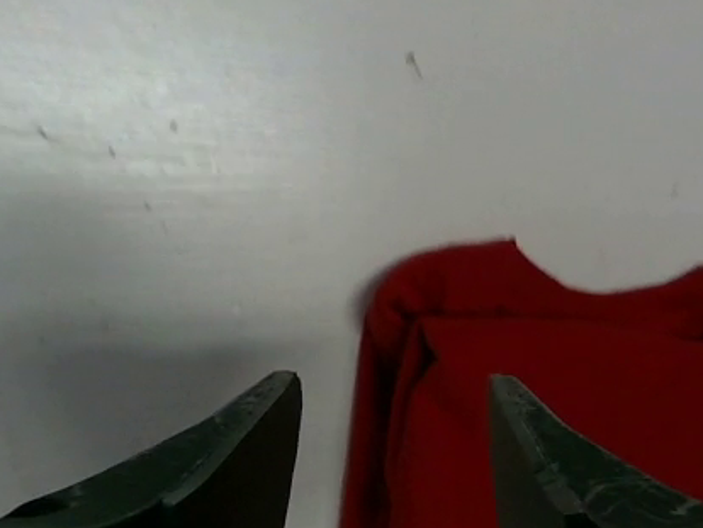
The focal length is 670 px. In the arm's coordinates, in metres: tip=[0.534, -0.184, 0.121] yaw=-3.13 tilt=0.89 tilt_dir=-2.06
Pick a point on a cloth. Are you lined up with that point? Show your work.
Cloth: at (668, 376)
Going straight down, the gripper lands at: (257, 329)
Gap right in the picture ≈ 0.171 m
Gap up in the picture ≈ -0.029 m
Picture right, in the arm's axes = (cos(yaw), sin(yaw)) = (cos(-3.13), sin(-3.13)) = (-1.000, -0.012)
Picture up, in the arm's axes = (-sin(yaw), cos(yaw)) = (0.012, -1.000)
Move = gap right × picture right + gap up × picture up = 0.171 × (-1.000, -0.012) + (-0.029) × (0.012, -1.000) = (-0.171, 0.027) m
Target = tip + move = (0.534, -0.184) + (-0.171, 0.027) = (0.363, -0.157) m
Length of the move = √((-0.171)² + 0.027²) = 0.173 m
Lined up (within 0.02 m)? 0.173 ≥ 0.02, so no
